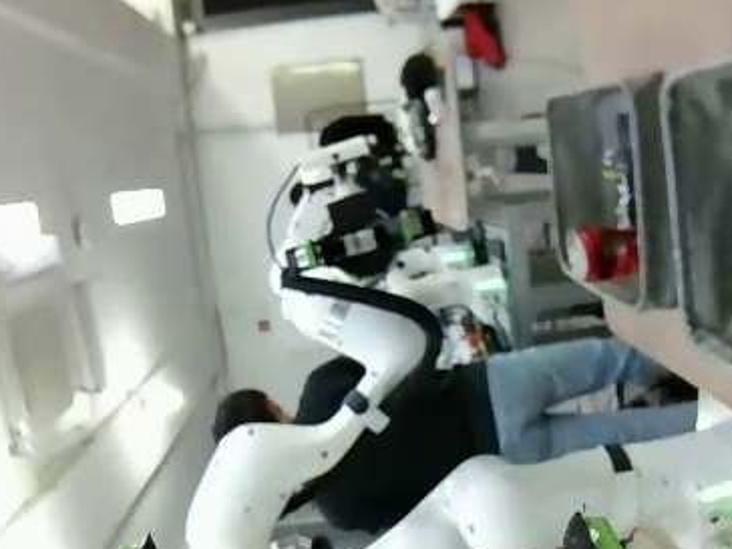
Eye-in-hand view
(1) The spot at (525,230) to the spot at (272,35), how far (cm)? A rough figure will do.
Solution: 430 cm.
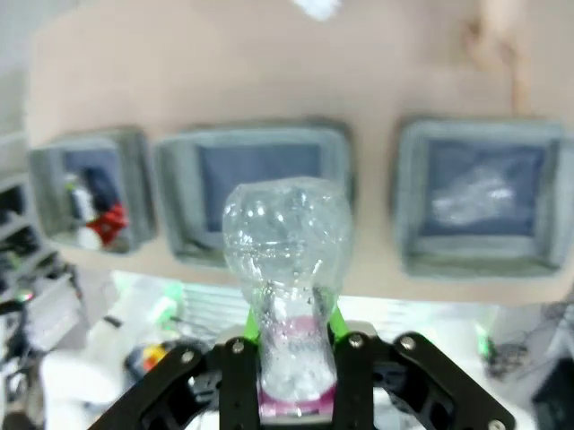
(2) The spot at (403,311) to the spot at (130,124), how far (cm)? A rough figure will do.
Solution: 71 cm.
